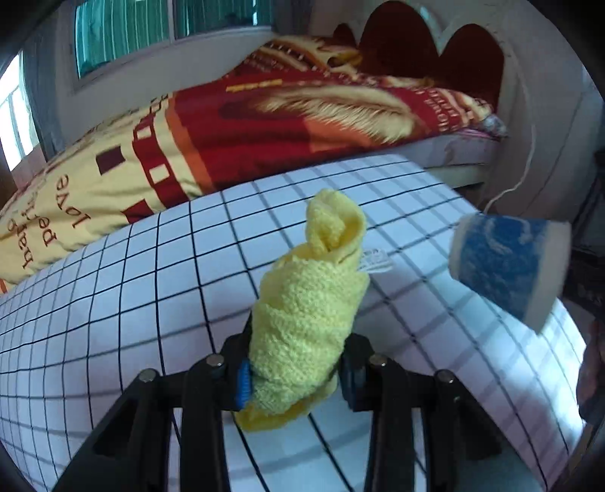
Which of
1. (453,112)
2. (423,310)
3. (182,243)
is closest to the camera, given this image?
(423,310)

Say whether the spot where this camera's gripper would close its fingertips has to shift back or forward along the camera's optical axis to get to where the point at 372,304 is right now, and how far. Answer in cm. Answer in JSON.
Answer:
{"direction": "forward", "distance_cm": 4.5}

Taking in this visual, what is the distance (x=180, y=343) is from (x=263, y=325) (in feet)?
0.393

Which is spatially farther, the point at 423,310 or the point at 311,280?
the point at 423,310

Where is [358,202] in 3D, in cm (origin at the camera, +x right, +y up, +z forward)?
(7.4, 6.7, 26.6)

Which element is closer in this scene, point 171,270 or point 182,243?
point 171,270

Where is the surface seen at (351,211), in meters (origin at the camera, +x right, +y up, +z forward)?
(0.022, 0.019, 0.090)

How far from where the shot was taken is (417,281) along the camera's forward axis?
187mm

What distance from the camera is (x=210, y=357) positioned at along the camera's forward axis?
76mm

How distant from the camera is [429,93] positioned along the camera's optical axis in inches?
16.47

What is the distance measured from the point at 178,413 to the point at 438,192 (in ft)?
1.271

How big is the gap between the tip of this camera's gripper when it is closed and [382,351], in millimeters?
71

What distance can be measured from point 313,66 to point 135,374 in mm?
1282

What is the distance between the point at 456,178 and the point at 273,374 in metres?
0.856

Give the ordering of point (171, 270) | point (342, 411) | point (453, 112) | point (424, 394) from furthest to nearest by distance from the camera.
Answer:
point (453, 112), point (171, 270), point (342, 411), point (424, 394)

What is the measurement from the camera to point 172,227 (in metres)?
0.254

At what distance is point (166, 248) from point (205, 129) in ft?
0.625

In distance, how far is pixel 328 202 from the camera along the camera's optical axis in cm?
9.4

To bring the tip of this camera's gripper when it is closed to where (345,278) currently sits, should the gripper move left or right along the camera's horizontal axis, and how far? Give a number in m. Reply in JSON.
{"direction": "right", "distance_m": 0.018}

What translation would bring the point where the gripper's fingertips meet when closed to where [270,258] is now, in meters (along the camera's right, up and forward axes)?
(-0.025, 0.035, 0.083)

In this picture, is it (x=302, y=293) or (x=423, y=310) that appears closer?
(x=302, y=293)

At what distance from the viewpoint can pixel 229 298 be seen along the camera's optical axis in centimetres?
18.6

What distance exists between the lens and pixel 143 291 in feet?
0.629

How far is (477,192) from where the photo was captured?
0.762m

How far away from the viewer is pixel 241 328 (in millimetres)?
167

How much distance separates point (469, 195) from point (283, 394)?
41.95 inches

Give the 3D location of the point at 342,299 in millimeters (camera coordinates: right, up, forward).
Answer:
(17, -15, 82)
